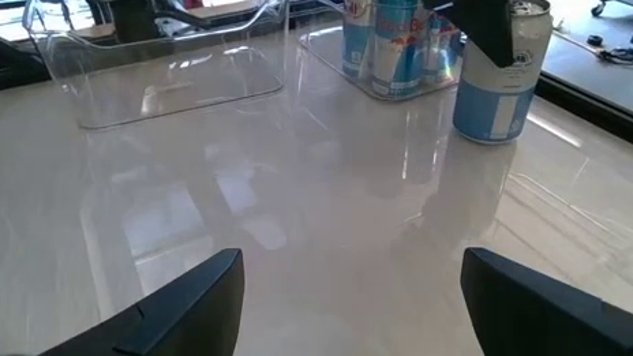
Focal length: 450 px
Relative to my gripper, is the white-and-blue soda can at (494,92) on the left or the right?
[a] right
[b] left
a
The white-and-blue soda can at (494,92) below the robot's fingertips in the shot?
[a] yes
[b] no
b
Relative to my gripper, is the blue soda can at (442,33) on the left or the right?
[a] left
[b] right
b
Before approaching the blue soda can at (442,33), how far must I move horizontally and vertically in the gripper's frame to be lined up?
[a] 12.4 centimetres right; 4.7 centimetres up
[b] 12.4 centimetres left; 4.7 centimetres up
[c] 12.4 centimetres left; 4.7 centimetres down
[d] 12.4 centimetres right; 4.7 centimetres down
a
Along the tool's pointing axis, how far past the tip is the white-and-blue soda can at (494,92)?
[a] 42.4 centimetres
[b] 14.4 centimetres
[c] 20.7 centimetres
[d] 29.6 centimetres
d
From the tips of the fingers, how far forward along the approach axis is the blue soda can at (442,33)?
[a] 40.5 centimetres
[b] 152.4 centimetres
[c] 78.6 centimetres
a
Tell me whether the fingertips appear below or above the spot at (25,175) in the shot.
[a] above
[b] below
b
